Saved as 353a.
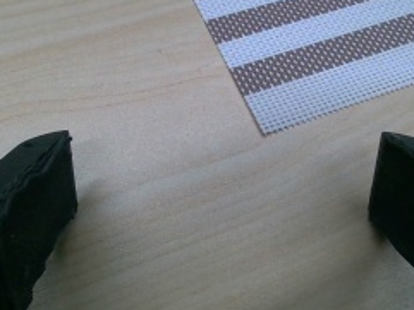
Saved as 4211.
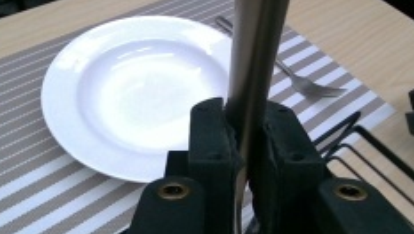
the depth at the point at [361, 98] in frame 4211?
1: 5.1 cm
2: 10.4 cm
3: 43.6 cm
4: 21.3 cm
3
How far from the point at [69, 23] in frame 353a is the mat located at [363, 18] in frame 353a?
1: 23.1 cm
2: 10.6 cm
2
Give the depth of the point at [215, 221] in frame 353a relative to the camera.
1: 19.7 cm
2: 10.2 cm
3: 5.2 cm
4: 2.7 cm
2
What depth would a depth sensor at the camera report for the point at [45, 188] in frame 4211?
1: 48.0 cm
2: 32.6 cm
2
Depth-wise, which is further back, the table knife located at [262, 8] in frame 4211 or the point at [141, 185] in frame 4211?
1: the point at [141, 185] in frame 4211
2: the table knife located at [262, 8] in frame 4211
1
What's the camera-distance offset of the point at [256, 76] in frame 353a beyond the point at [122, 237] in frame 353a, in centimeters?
2.2 cm
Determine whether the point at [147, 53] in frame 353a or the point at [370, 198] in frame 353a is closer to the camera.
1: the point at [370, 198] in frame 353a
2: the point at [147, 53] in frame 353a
1
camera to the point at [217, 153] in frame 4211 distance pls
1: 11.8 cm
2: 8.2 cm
2
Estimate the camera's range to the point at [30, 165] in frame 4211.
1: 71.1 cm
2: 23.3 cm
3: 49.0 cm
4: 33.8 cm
4
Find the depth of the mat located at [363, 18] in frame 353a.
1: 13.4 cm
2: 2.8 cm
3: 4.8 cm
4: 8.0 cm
1
